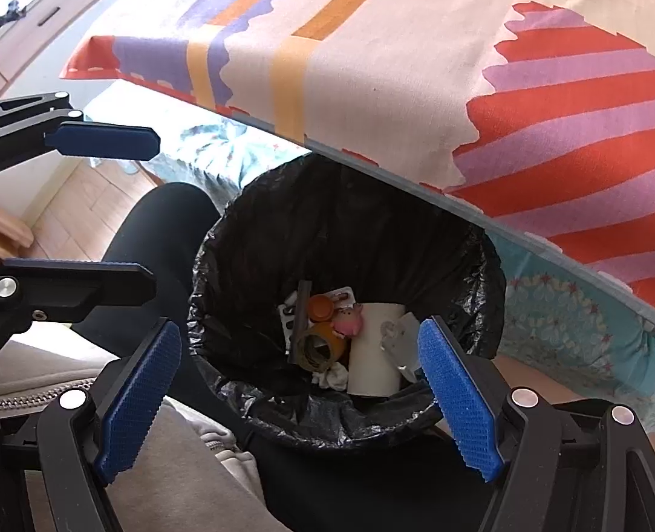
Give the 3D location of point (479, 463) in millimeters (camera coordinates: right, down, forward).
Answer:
(35, 46, 72)

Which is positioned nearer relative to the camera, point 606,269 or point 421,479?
point 606,269

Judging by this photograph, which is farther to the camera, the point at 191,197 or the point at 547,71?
the point at 191,197

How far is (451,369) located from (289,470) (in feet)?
0.697

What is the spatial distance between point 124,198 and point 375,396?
116.8 centimetres

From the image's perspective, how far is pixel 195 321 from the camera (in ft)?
0.934

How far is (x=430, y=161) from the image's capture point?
19.3 centimetres

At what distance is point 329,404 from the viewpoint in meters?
0.279

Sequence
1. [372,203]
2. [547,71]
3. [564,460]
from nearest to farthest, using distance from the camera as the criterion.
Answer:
[564,460], [547,71], [372,203]

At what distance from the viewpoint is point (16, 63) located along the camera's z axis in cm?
83.7

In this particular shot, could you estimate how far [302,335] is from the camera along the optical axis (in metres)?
0.405

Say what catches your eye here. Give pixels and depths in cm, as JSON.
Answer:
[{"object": "white paper roll", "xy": [370, 350], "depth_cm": 37.7}, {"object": "black bag", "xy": [241, 248], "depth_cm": 32.9}, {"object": "pink toy pig", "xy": [349, 320], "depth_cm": 38.4}, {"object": "tape roll", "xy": [316, 344], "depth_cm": 40.5}]

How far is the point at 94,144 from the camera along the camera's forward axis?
0.477 ft

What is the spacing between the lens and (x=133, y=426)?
7.7 centimetres

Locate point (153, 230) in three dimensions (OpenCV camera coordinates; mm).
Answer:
(-214, -42, 423)

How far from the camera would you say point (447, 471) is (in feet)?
0.816

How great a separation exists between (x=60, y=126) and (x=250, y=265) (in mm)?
238

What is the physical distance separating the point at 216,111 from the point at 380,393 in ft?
1.000
